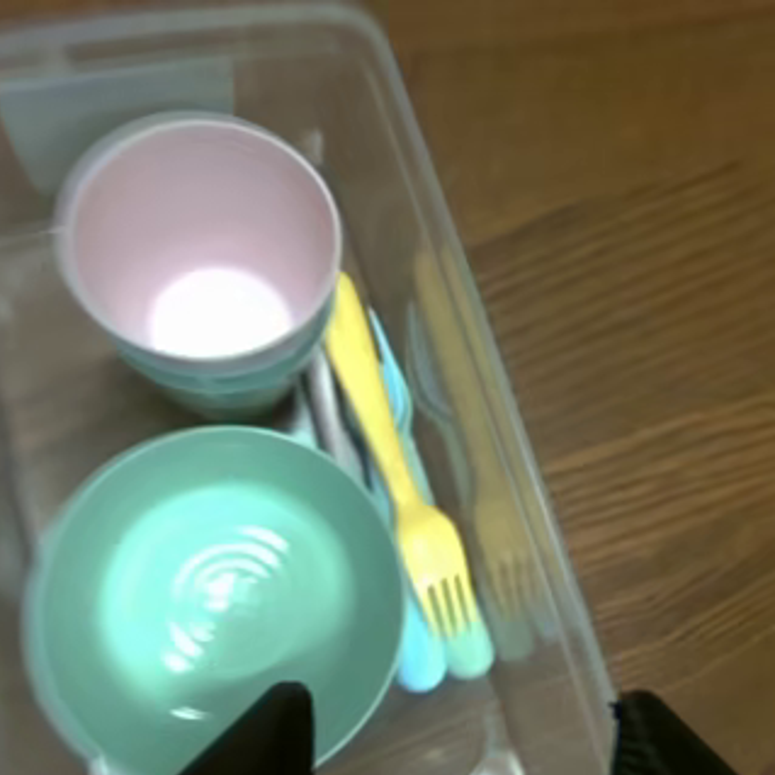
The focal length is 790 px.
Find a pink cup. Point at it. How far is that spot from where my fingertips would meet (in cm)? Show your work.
Where the fingertips would meet: pixel (460, 718), depth ≈ 9.5 cm
Pink cup: pixel (200, 232), depth ≈ 23.1 cm
Ahead = object depth - fingertip depth = 23.1 - 9.5 = 13.6 cm
Right of the fingertips ≈ -7.8 cm
Down from the fingertips ≈ -9.5 cm
Total distance = √(ahead² + right² + down²) = √(13.6² + (-7.8)² + (-9.5)²) = 18.3 cm
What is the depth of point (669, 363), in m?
0.389
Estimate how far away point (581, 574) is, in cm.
35.6
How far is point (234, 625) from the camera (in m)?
0.302
